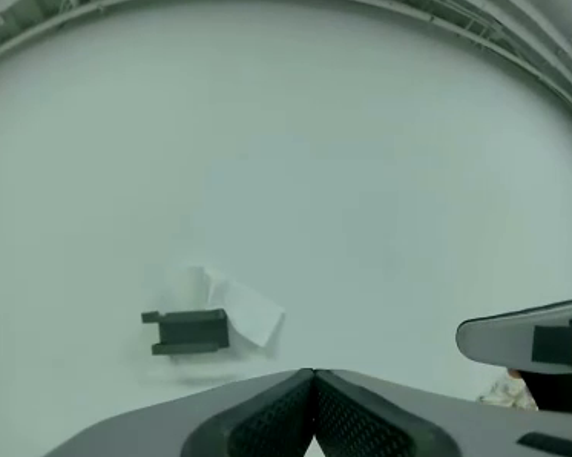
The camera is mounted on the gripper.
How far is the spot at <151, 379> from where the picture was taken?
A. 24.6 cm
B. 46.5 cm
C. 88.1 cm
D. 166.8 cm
B
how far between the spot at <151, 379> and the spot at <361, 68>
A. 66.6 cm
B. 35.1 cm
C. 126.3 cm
C
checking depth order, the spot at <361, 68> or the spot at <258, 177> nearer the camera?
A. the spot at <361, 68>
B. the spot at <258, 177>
B
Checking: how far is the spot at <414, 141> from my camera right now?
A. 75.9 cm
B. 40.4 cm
A
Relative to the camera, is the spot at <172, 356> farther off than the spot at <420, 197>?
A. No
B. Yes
A
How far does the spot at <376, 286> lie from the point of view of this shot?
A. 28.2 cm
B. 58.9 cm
B
